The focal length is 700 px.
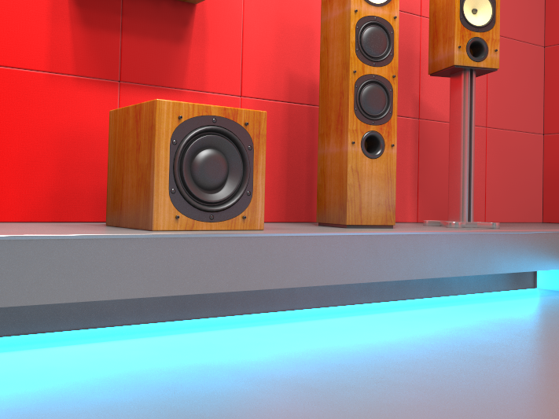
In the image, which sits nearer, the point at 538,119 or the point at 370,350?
the point at 370,350

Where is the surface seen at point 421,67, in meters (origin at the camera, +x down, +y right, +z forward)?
(-0.69, 0.68, 3.32)

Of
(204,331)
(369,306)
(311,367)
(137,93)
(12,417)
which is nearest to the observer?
(12,417)

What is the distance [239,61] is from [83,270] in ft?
4.51

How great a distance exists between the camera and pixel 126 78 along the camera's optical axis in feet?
8.17

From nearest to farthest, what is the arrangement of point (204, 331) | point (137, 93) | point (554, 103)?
1. point (204, 331)
2. point (137, 93)
3. point (554, 103)

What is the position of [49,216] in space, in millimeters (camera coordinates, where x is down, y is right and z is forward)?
(22, -765, 2354)

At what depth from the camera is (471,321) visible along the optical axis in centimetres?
204

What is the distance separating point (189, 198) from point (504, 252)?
1190 millimetres

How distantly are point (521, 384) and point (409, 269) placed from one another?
88 cm

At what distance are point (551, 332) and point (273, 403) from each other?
101 cm

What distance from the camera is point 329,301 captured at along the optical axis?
7.48 ft

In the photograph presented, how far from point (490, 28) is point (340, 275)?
134cm

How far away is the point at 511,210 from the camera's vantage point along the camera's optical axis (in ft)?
12.2

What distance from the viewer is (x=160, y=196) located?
6.27ft

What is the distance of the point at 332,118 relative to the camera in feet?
8.26

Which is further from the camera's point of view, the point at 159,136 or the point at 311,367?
the point at 159,136

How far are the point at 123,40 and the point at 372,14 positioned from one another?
0.89m

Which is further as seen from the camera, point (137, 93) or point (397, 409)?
point (137, 93)

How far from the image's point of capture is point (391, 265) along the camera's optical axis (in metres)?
2.16

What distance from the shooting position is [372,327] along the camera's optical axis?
75.4 inches

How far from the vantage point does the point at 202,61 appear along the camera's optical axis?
105 inches

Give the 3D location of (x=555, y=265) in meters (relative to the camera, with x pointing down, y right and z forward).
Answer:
(0.21, 1.06, 2.65)
